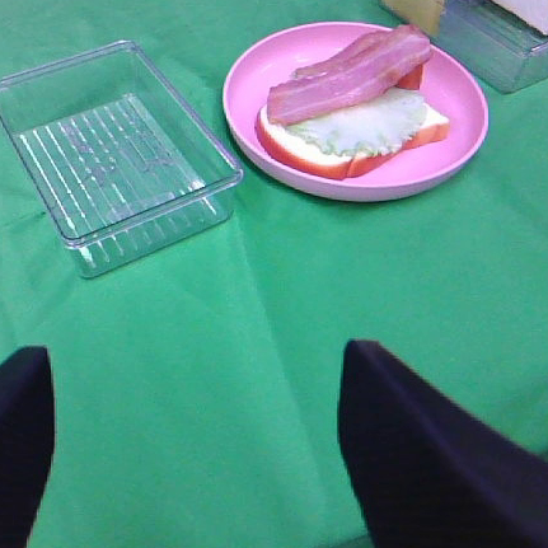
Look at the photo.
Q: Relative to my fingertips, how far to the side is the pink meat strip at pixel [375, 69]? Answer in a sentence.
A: The side offset from the fingertips to the pink meat strip at pixel [375, 69] works out to 15.1 centimetres to the right.
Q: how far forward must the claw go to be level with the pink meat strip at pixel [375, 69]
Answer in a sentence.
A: Only counting the approach direction, the pink meat strip at pixel [375, 69] is forward of the fingertip plane by 40.8 centimetres.
